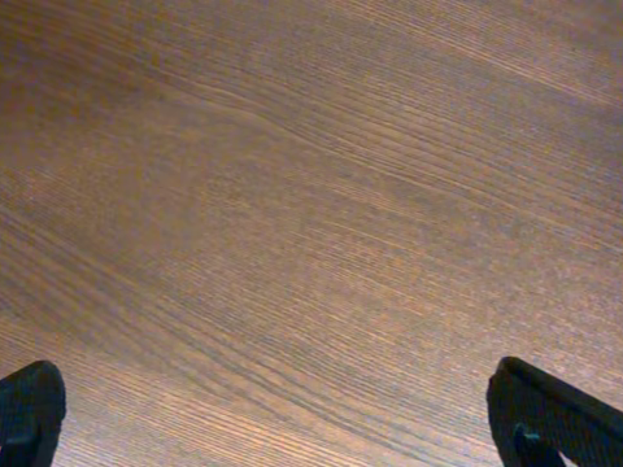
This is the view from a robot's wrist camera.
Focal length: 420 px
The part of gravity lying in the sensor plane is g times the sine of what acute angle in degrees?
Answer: Roughly 13 degrees.
